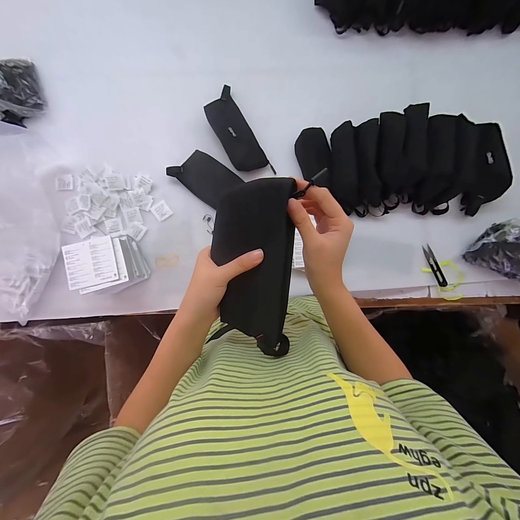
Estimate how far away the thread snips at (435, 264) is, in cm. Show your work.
Opposite edges: (424, 245), (444, 287)
Physical size: about 11.0 cm
Size in the image = sqrt((444 - 424)^2 + (287 - 245)^2) = 47 px
Focal length: about 240 px
Distance from the camera = focal length * physical size / size in the image = 240 * 11.0 / 47 = 56.2 cm
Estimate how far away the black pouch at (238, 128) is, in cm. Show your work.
Opposite edges: (226, 84), (275, 175)
Physical size: about 24.9 cm
Size in the image = sqrt((275 - 226)^2 + (175 - 84)^2) = 103 px
Distance from the camera = focal length * physical size / size in the image = 240 * 24.9 / 103 = 58.0 cm
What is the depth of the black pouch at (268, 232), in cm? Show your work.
Opposite edges: (319, 171), (281, 356)
Physical size: about 22.1 cm
Size in the image = sqrt((319 - 281)^2 + (356 - 171)^2) = 189 px
Distance from the camera = focal length * physical size / size in the image = 240 * 22.1 / 189 = 28.1 cm
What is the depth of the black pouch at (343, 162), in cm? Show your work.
Opposite edges: (344, 122), (348, 214)
Physical size: about 21.1 cm
Size in the image = sqrt((348 - 344)^2 + (214 - 122)^2) = 92 px
Distance from the camera = focal length * physical size / size in the image = 240 * 21.1 / 92 = 55.0 cm
